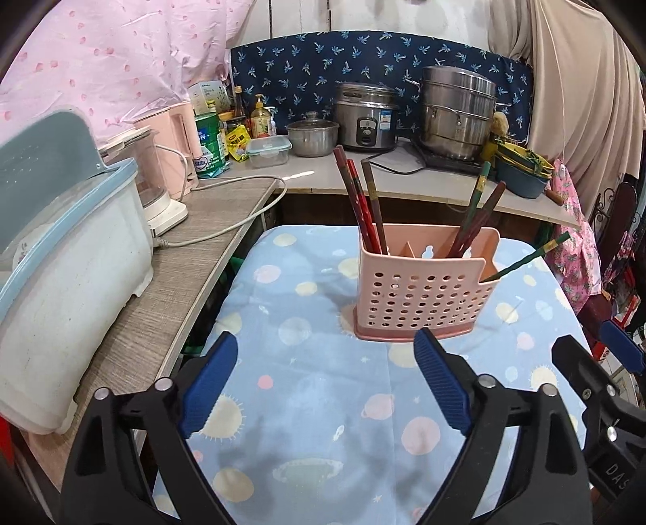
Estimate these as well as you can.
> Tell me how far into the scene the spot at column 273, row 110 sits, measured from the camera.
It's 40.5 inches away.
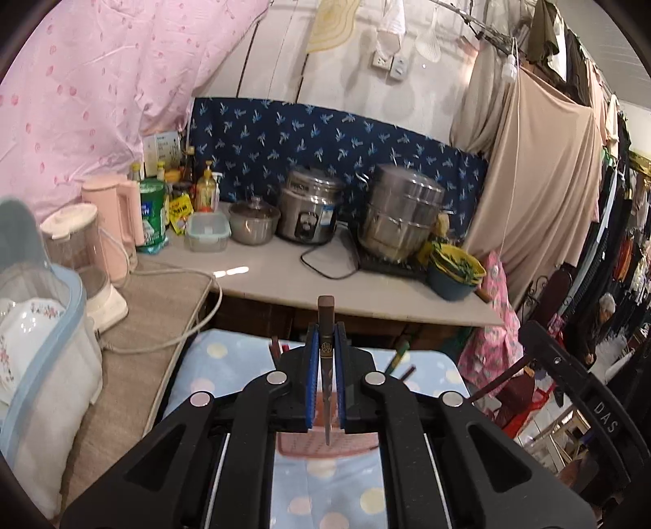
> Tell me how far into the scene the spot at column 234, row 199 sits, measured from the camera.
It's 44.9 inches away.
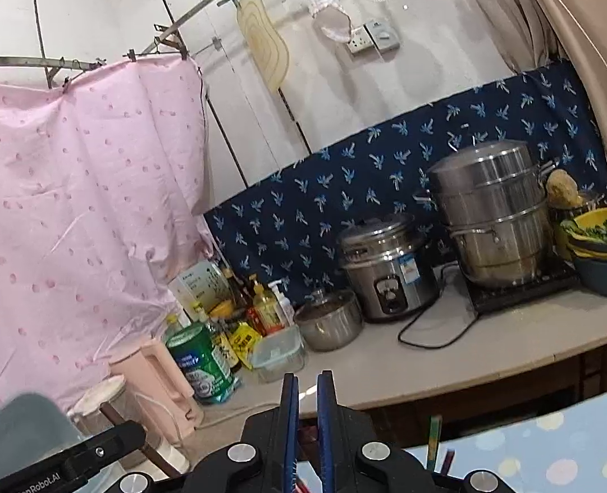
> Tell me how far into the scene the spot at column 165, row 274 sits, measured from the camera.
It's 44.2 inches away.
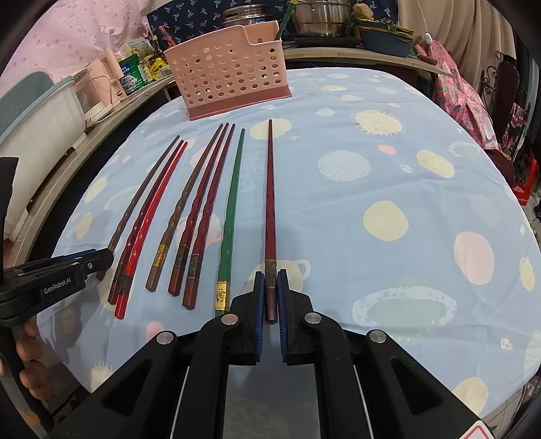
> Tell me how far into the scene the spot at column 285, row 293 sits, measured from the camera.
It's 3.6 inches away.
